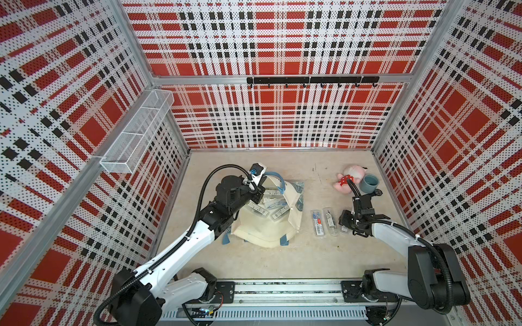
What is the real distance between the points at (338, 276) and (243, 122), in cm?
89.2
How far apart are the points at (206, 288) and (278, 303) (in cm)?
27.8
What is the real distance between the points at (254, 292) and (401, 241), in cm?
55.6
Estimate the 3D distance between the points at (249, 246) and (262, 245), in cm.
6.3
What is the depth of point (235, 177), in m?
0.580
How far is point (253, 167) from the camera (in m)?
0.616
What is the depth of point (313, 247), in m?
0.862
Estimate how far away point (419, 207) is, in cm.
91.2
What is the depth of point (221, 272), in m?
0.801
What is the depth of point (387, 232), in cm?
57.5
